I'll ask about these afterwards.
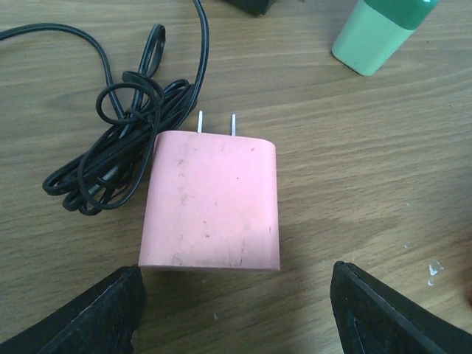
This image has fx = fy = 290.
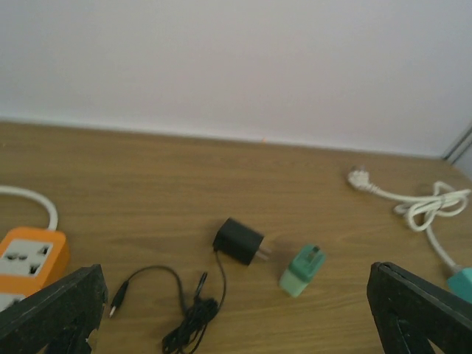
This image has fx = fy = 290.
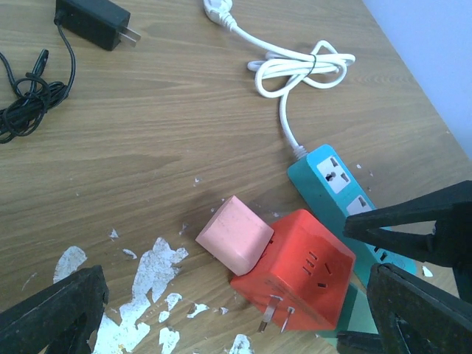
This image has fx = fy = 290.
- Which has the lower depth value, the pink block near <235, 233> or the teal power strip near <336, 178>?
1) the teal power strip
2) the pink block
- 2) the pink block
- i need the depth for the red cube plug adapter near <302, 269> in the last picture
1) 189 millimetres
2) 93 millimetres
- 1) 189 millimetres
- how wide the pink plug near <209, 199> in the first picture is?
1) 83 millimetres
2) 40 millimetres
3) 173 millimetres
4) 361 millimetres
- 2) 40 millimetres
